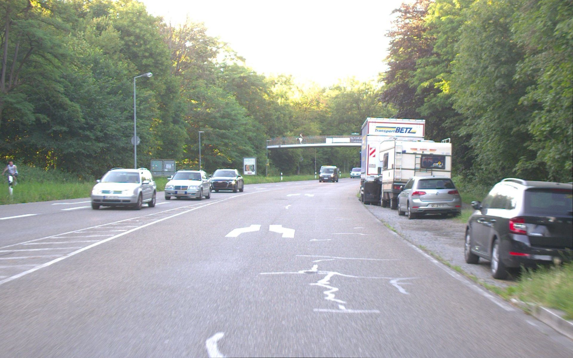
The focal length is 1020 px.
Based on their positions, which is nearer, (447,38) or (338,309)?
(338,309)

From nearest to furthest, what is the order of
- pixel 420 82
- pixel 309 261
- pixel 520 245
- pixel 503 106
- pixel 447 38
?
1. pixel 520 245
2. pixel 309 261
3. pixel 503 106
4. pixel 447 38
5. pixel 420 82

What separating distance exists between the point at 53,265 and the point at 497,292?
679 centimetres

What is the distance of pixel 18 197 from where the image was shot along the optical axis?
40.4 metres

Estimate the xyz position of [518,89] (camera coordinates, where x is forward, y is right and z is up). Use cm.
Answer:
(4295, 982, 359)

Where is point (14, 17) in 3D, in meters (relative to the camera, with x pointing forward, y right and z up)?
(63.16, -16.68, 9.69)

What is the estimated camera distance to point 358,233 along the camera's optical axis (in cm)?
2425

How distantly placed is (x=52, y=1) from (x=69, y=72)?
6.63 meters

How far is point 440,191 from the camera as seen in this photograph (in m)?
33.5

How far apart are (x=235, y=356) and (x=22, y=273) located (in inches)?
276

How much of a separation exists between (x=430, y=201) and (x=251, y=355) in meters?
25.5

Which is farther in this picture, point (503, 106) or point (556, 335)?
point (503, 106)

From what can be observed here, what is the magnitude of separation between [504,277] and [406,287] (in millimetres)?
1812

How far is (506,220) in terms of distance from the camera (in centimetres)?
1447

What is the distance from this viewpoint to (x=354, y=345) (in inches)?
348

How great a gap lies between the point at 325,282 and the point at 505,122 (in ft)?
93.9

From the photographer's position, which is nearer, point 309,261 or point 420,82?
point 309,261

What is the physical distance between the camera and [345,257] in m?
17.8

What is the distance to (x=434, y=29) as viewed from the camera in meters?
60.6

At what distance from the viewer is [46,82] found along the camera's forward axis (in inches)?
2487

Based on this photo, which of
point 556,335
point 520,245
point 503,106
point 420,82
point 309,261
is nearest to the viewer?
point 556,335

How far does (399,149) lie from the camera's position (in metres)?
40.7

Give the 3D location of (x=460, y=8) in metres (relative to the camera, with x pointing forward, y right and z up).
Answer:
(52.47, 9.02, 8.50)
